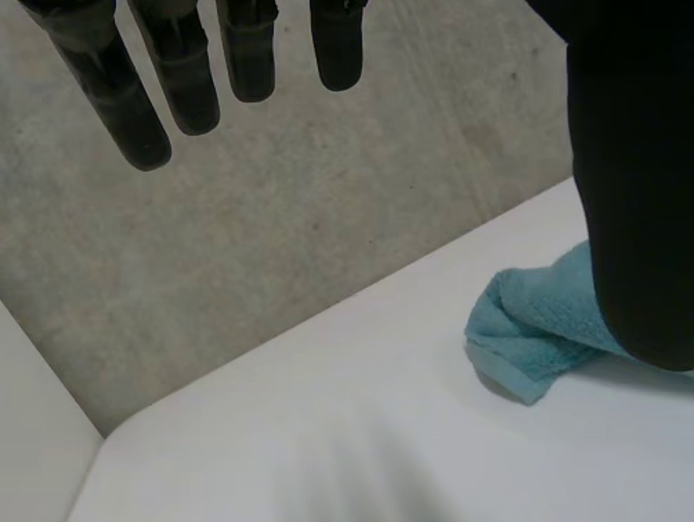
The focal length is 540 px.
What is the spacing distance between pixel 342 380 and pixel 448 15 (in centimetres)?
44.8

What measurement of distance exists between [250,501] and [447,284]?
308 millimetres

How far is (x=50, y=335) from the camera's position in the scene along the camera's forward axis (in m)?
0.639

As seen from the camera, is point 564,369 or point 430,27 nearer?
point 564,369

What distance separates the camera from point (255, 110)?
2.071 ft

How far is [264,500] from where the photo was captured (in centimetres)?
39.4

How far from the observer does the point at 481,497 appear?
307 mm

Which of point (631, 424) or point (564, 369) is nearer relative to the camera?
point (631, 424)

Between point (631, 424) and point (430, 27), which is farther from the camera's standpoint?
point (430, 27)

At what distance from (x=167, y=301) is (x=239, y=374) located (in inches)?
4.97

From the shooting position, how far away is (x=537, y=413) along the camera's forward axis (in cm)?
35.0

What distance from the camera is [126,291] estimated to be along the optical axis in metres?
0.646

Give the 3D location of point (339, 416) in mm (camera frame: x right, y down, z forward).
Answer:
(-6, 131, 454)

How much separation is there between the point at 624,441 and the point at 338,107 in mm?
481

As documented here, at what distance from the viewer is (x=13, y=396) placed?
53.9 cm

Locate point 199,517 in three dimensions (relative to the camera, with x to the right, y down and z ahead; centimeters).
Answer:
(-11.4, 19.8, 41.3)

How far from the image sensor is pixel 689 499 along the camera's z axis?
25.1 cm

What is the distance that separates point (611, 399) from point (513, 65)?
482 millimetres

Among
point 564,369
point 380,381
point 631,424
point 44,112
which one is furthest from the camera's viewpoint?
point 44,112

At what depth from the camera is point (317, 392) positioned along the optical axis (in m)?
0.510

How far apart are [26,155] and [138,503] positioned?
39.0 centimetres

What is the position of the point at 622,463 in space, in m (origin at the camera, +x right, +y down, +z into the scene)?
(0.149, 0.109, 0.285)

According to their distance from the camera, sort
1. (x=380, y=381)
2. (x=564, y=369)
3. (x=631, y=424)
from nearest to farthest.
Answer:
(x=631, y=424), (x=564, y=369), (x=380, y=381)
